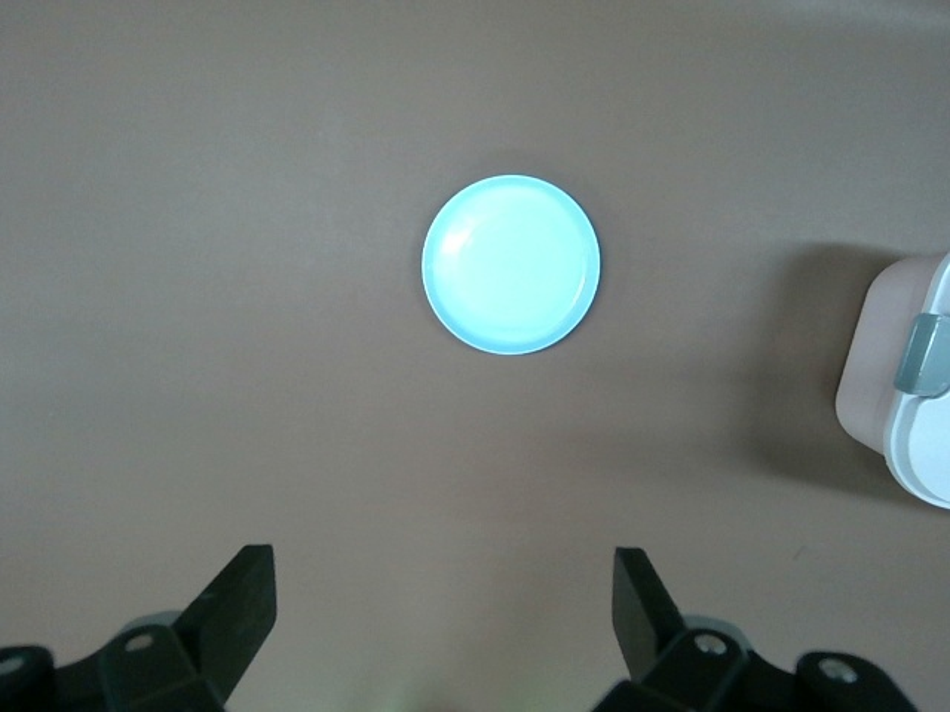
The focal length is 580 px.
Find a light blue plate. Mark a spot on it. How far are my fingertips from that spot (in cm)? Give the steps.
Where the fingertips would meet: pixel (443, 579), depth ≈ 16.4 cm
Light blue plate: pixel (509, 252), depth ≈ 60.8 cm
Forward = object depth - fingertip depth = 60.8 - 16.4 = 44.4 cm
Right of the fingertips ≈ 4.2 cm
Down from the fingertips ≈ -17.8 cm
Distance = √(forward² + right² + down²) = √(44.4² + 4.2² + (-17.8)²) = 48.0 cm
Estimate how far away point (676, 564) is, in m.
0.65
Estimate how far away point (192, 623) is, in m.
0.12
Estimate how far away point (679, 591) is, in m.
0.66
